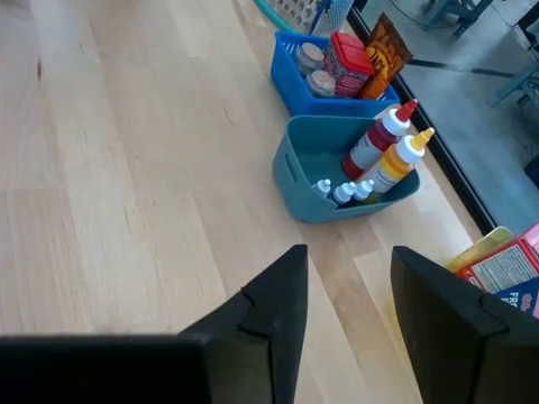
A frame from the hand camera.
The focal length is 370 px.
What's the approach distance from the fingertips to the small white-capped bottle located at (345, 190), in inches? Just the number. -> 10.1
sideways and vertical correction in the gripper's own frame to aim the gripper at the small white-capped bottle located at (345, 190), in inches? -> 0.6 to the right; 2.6 down
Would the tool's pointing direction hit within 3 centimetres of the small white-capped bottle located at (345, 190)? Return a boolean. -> false
